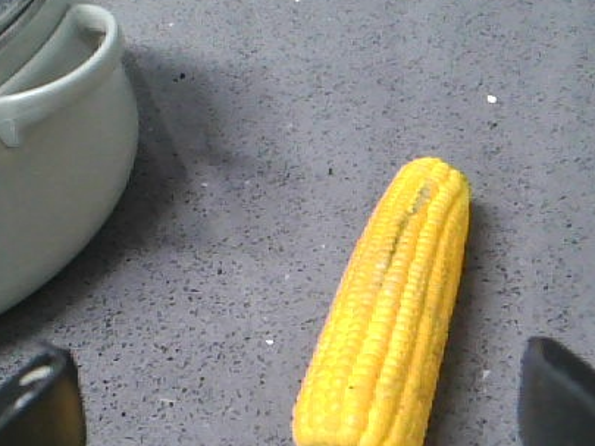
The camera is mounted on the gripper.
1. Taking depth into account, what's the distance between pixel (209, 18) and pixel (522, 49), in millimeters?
About 228 millimeters
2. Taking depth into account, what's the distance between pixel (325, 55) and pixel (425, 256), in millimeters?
About 226 millimeters
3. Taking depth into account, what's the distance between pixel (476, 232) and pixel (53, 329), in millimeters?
About 216 millimeters
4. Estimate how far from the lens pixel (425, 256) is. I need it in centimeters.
About 29.8 centimeters
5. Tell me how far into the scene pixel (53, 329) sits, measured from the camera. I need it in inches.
About 14.1 inches
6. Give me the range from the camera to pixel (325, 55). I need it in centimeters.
About 48.2 centimeters
